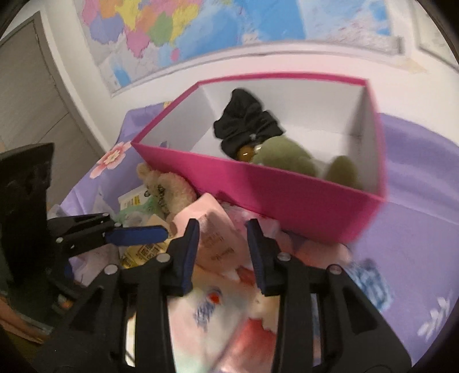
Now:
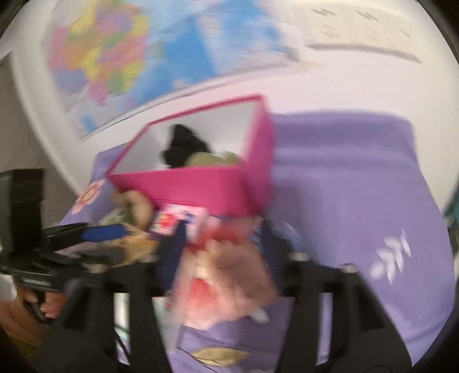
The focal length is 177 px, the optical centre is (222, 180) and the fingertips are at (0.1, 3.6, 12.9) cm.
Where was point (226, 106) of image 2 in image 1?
[314, 80]
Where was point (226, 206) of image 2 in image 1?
[307, 225]
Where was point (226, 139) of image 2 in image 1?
[303, 122]
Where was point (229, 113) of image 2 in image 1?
[317, 90]
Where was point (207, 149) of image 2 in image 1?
[281, 131]
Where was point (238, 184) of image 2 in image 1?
[352, 212]
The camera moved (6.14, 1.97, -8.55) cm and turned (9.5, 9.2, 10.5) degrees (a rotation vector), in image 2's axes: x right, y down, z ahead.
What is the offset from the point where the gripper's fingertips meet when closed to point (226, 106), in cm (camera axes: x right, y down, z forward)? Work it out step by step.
Same point in image 1: (314, 80)
Lens distortion: too large to triangulate
Depth ≈ 30.6 cm
Right of the camera ≈ 0.7 cm
Down from the camera ≈ -13.6 cm
From the fingertips = (right, down, depth) - fingertips = (0.7, -13.6, 30.6) - (0.1, 3.6, 12.9) = (0.6, -17.2, 17.7) cm
Would the fingertips close on that exact spot? no
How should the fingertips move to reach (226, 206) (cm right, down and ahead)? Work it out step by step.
Same point in image 1: (307, 225)
Lens distortion: too large to triangulate
Depth ≈ 23.3 cm
Right of the camera = (x - centre x) × depth / focal length = (226 - 222) × 23.3 / 177 = 0.5 cm
Down from the camera = (y - centre y) × depth / focal length = (206 - 180) × 23.3 / 177 = 3.4 cm
From the fingertips = (right, down, depth) - fingertips = (0.5, 3.4, 23.3) - (0.1, 3.6, 12.9) = (0.4, -0.2, 10.4) cm
Would the fingertips close on that exact spot? no
